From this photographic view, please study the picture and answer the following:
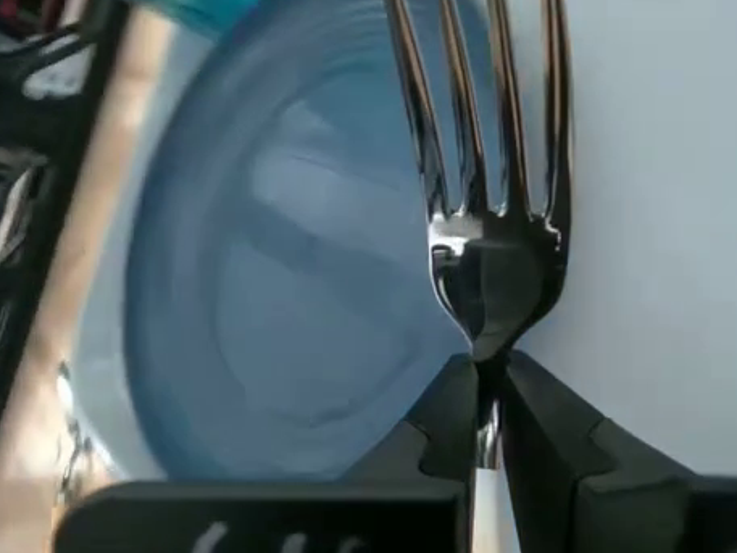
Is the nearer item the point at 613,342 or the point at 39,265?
the point at 613,342

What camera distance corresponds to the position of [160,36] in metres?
0.430

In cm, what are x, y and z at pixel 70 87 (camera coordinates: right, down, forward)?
(-25.0, -15.9, 47.6)

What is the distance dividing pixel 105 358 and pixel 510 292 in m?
0.315

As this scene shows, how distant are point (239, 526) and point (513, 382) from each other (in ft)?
0.194

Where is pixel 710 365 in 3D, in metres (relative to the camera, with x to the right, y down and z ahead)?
(0.091, 0.024, 0.130)

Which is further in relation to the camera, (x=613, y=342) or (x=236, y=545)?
(x=613, y=342)

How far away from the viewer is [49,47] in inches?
18.87

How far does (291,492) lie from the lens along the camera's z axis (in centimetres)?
3.7

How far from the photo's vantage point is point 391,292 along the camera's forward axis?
0.212 m

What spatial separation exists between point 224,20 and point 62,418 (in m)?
0.320

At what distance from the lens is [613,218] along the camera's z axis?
15.6 cm

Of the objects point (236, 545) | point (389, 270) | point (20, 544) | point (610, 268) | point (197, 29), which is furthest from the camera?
point (20, 544)

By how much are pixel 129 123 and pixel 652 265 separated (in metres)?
0.417

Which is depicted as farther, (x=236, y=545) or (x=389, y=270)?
(x=389, y=270)

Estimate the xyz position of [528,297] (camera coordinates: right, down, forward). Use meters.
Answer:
(0.032, 0.004, 0.102)

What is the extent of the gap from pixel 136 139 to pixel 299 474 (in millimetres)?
317

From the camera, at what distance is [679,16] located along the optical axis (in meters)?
0.151

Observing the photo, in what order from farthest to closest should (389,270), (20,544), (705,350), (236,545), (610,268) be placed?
(20,544) > (389,270) > (610,268) > (705,350) > (236,545)

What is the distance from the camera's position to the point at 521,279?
0.104 m

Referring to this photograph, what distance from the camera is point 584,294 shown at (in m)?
0.158

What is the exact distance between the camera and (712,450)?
126mm

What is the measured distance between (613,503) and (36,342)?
0.542 meters
